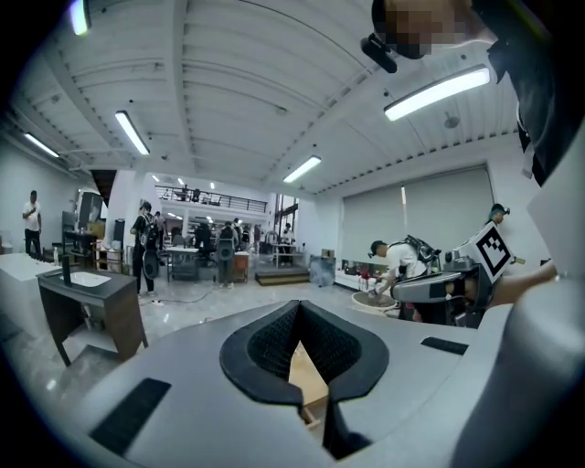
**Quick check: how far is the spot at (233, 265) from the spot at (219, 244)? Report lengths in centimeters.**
They're about 61.1 centimeters apart.

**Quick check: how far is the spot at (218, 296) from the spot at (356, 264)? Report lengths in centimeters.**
They're about 332.2 centimeters apart.

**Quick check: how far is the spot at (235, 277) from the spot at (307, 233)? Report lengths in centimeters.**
They're about 286.9 centimeters apart.

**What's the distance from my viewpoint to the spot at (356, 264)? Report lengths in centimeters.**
Approximately 343.1 centimeters.

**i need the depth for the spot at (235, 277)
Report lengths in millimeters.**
About 3292 millimeters from the camera.

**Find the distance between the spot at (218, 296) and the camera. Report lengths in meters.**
That's 2.308 meters.

